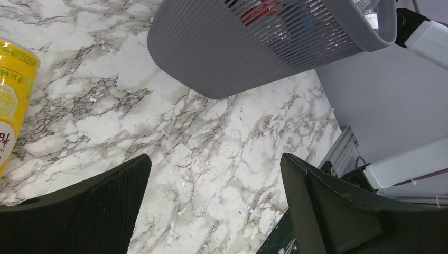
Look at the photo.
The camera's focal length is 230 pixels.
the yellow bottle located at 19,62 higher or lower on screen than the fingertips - higher
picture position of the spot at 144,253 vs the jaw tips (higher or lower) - lower
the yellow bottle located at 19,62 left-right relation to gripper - left
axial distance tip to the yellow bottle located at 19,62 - 4.9 in
